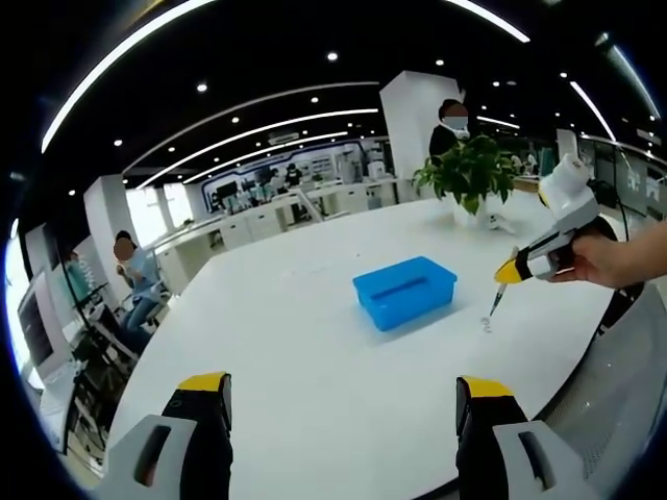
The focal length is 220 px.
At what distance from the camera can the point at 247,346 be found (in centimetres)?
38.0

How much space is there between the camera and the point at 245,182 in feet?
16.320

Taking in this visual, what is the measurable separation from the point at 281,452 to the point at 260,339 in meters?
0.242

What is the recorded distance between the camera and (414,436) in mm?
184

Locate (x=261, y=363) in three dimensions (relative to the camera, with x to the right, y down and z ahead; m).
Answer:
(-0.144, 0.161, 0.335)

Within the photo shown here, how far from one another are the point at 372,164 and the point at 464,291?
349.6cm

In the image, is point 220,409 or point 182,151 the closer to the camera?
point 220,409

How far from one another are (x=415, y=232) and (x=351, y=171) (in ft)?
9.343

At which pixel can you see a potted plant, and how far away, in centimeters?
(473, 173), 56.6 centimeters

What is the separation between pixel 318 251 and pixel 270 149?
526.0cm

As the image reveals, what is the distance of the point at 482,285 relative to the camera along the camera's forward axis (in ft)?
1.311

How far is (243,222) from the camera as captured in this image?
2509mm

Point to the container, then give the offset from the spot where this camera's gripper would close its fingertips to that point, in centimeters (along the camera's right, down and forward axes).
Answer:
(404, 291), offset (12.1, -1.4, 32.6)

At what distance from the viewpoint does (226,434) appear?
62mm

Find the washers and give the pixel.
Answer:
[485,324]

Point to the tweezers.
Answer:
(497, 301)

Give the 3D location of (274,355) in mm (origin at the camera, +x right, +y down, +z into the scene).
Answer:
(-122, 150, 348)

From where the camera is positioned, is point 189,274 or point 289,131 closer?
point 189,274

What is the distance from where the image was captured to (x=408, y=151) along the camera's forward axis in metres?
3.149

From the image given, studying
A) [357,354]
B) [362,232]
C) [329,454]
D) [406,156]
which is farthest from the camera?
[406,156]

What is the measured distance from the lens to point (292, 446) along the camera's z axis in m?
0.196
